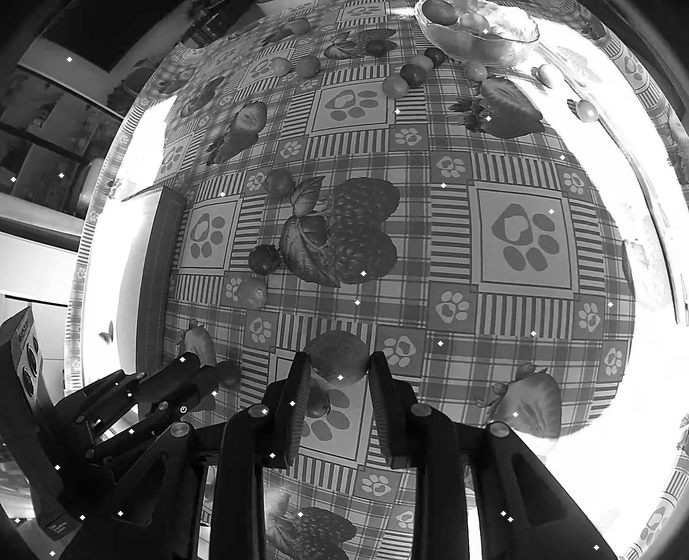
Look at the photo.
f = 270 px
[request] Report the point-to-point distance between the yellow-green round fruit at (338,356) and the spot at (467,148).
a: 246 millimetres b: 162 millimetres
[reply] b
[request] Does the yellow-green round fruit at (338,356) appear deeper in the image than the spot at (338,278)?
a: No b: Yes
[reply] a
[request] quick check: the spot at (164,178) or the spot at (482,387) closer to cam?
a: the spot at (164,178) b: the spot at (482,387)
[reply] b
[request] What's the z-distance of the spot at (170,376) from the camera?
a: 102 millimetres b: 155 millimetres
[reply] b
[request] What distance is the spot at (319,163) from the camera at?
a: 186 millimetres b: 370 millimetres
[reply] a
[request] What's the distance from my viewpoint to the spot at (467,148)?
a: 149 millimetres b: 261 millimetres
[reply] a
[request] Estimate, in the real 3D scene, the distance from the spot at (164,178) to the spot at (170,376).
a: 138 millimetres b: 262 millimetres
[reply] b
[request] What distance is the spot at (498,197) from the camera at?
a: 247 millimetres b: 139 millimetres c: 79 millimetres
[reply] b
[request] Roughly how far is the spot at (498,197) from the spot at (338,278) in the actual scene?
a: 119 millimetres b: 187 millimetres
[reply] a
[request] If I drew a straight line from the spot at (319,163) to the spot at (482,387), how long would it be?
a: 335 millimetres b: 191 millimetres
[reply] b
